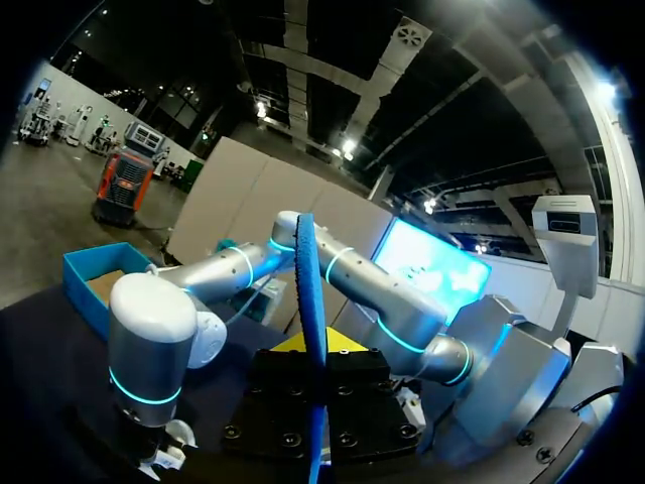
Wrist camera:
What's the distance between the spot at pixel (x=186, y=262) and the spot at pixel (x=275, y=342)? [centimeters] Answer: 208.6 centimeters
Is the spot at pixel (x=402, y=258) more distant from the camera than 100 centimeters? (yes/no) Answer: Yes
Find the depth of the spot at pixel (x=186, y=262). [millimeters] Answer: 2375 millimeters
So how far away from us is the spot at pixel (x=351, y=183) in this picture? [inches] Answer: 269.5 inches
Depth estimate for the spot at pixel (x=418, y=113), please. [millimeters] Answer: 3418 millimeters
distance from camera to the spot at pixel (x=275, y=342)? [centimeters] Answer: 96.7 centimeters
